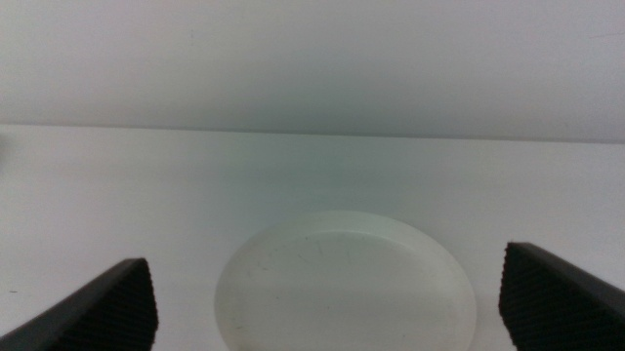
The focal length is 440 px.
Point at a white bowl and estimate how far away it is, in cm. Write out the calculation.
Location: (344, 284)
Edges: (219, 281), (469, 281)
Apparent size = 469 - 219 = 250 px
Real size ≈ 19.4 cm
Depth = focal length * real size / apparent size = 440 * 19.4 / 250 = 34.1 cm
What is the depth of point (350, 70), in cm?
61.2
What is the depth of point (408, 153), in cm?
54.1
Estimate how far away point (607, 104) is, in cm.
61.8
